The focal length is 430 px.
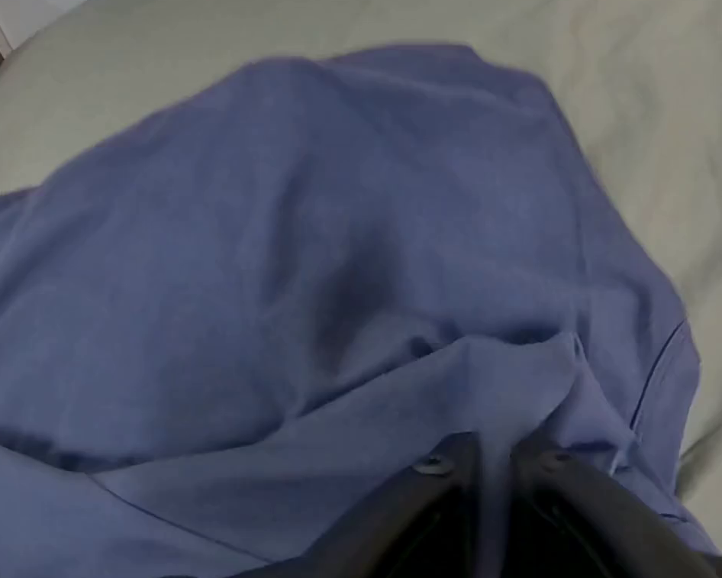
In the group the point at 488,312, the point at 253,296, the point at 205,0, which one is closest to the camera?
the point at 488,312

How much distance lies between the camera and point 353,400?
0.138 metres

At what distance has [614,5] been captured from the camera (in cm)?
23.3

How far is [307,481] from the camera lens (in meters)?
0.134

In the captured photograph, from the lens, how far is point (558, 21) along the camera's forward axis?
233 millimetres

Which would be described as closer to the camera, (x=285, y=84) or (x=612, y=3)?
(x=285, y=84)

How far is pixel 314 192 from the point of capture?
0.591 ft

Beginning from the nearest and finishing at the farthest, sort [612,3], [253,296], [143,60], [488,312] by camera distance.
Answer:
[488,312] < [253,296] < [612,3] < [143,60]

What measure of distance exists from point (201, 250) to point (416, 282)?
9.5cm

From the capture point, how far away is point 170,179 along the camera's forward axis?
202 mm

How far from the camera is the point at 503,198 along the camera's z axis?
15.9cm

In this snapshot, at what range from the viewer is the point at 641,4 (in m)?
0.229

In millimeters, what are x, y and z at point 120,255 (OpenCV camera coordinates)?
(-119, -13, 198)

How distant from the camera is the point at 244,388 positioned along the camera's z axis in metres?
0.157

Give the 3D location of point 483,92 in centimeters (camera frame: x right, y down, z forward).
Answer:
(5.4, -9.4, 18.6)

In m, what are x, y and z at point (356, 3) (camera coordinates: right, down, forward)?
(-0.018, -0.226, 0.305)

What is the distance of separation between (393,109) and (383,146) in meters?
0.021

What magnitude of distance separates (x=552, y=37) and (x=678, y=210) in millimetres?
152

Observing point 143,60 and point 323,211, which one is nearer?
point 323,211

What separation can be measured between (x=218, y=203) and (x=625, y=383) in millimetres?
176

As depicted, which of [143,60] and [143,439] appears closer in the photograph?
[143,439]

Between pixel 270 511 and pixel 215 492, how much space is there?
21 mm

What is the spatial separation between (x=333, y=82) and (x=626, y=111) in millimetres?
151
